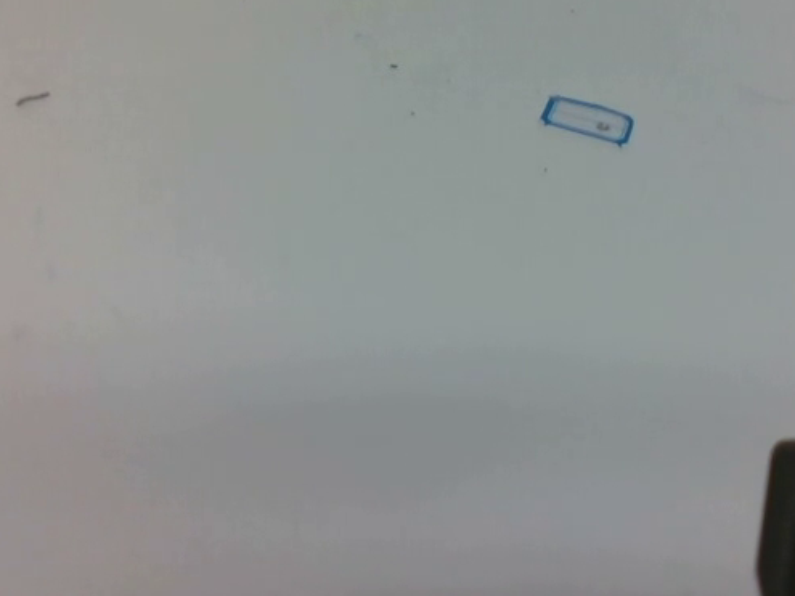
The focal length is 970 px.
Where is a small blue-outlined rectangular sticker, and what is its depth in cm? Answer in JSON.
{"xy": [583, 118], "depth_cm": 42.3}
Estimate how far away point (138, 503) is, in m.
0.26
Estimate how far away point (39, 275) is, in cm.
31.4
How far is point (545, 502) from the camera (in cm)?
28.0
